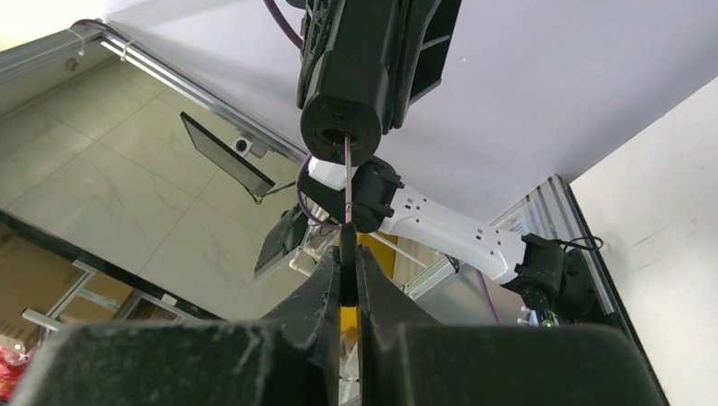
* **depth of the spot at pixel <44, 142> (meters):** 2.6
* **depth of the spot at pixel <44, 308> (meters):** 2.1
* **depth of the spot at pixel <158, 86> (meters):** 3.4
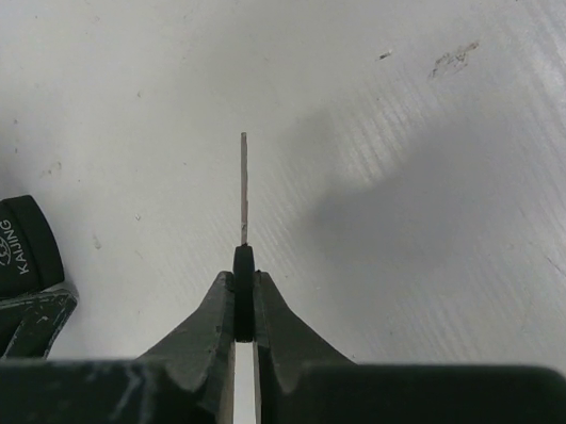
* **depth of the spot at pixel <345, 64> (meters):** 0.2
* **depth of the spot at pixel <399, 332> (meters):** 0.2
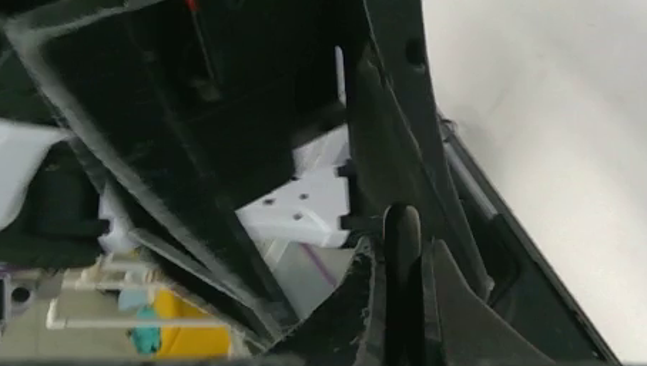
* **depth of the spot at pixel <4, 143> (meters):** 0.4
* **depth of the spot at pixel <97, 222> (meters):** 0.5
